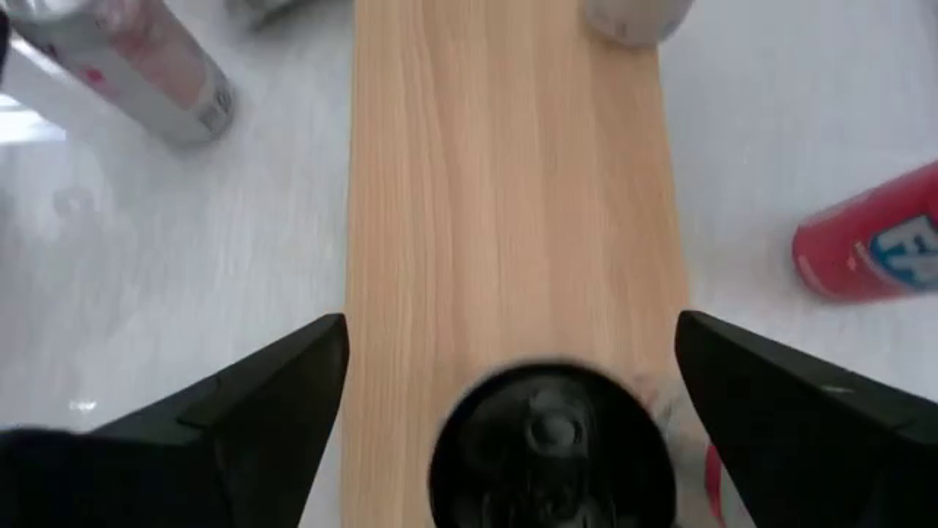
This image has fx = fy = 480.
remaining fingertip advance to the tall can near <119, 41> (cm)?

16.9

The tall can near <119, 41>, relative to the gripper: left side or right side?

left

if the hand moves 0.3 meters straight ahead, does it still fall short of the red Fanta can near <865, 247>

nope

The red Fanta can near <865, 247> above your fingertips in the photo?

yep

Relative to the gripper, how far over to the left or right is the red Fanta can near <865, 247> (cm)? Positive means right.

20.5

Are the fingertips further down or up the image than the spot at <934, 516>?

up

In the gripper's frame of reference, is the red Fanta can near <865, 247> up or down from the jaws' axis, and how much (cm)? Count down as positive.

2.6

